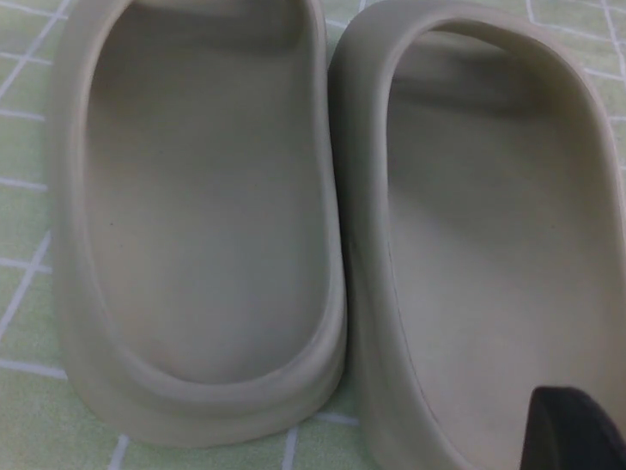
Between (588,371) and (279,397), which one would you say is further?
(588,371)

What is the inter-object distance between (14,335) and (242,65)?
0.141 metres

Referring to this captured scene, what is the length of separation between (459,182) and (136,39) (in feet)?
0.462

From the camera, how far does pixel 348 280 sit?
0.245 metres

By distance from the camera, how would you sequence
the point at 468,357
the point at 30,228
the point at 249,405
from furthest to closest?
the point at 30,228 > the point at 468,357 > the point at 249,405

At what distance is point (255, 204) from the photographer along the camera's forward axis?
0.911ft

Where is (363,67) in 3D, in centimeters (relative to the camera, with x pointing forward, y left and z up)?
(26.2, -1.7, 5.6)

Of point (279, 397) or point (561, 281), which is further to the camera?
point (561, 281)

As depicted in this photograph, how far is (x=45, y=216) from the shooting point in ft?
0.935

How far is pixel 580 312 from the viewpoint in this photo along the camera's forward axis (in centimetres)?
26.4

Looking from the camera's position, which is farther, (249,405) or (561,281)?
(561,281)

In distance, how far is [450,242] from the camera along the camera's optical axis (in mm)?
279

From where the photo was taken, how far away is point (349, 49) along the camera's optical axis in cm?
29.0

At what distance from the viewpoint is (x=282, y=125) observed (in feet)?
0.971

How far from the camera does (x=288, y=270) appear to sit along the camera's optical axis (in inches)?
10.04

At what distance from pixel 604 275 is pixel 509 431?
0.072 m

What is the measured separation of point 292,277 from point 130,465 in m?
0.076

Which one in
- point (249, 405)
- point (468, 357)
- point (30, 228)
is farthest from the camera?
point (30, 228)

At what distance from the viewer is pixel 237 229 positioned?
27.1 centimetres

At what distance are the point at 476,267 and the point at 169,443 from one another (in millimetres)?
122

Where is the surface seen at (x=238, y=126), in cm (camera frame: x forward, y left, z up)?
(30.3, 2.9, 4.2)

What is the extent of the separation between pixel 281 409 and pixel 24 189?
13.8cm

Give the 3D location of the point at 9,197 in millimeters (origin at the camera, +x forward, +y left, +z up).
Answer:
(289, 112, 14)
